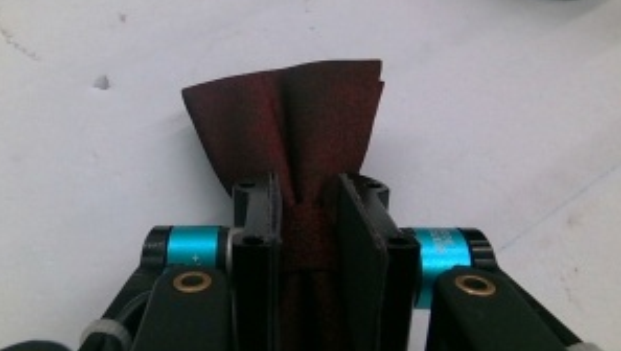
Question: Estimate how far from the lens the point at (x=15, y=111) is.
Answer: roughly 0.140m

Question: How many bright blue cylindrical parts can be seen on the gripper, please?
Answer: There are two bright blue cylindrical parts.

Question: Give me the depth of the point at (x=245, y=164).
Answer: roughly 0.111m

Question: Depth of the point at (x=538, y=251) from the viewer?
Answer: roughly 0.130m

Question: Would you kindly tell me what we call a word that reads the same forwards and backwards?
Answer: It is called a palindrome.

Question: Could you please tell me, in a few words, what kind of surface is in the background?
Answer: A whitish, slightly marked surface

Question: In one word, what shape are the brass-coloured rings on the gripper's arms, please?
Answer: Round

Question: From where this photo was taken, how far away is the dark red cloth @ (x=291, y=128)?
Answer: roughly 0.117m

